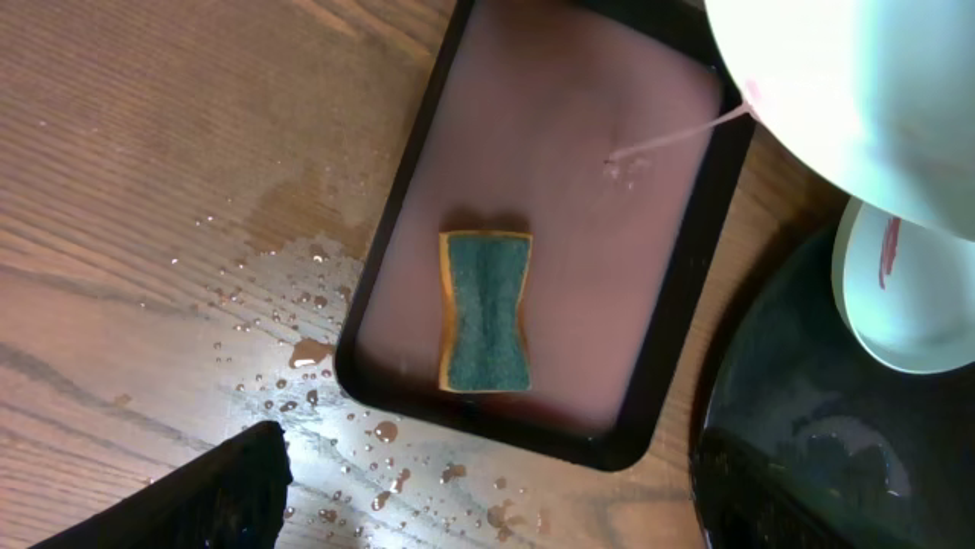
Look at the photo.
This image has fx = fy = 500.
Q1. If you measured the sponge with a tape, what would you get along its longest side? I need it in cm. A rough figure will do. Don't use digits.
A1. nine centimetres

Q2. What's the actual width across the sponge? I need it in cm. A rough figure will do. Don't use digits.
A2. four centimetres

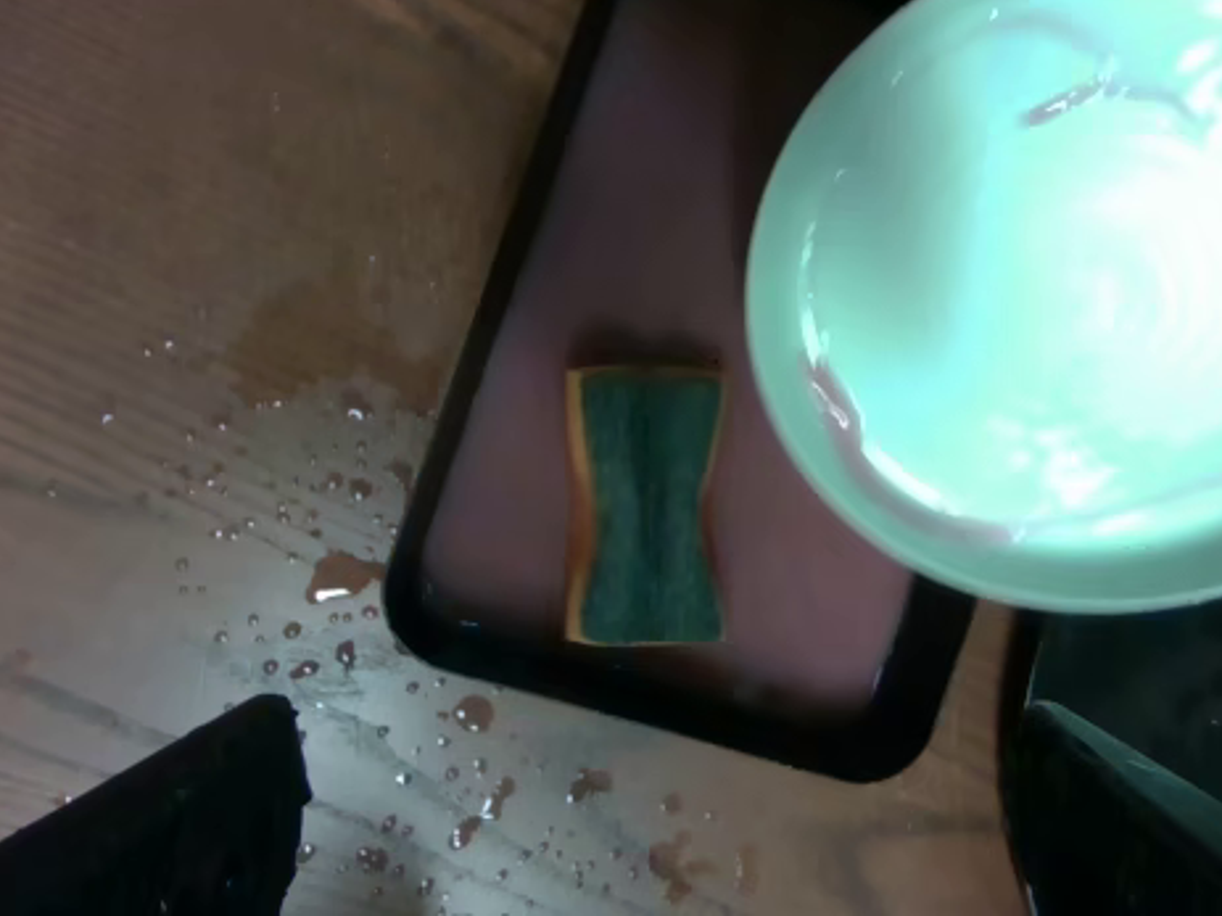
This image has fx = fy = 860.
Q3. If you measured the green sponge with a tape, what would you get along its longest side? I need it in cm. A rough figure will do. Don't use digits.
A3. nine centimetres

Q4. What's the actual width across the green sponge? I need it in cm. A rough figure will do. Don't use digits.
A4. four centimetres

